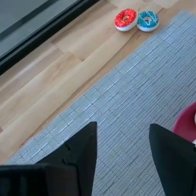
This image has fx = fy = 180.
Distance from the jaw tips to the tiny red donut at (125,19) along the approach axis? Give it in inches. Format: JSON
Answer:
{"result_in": 11.8}
